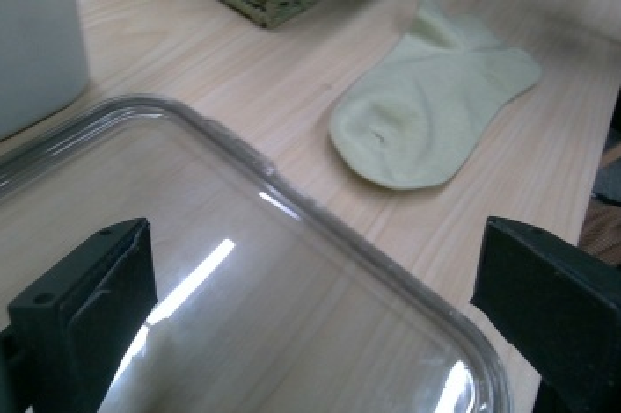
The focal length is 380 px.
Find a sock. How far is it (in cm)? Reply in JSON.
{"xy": [414, 113], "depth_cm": 21.3}
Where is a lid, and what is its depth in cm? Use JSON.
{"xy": [294, 331], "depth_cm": 13.6}
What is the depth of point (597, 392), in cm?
6.3
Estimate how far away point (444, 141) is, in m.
0.206
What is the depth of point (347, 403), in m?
0.127
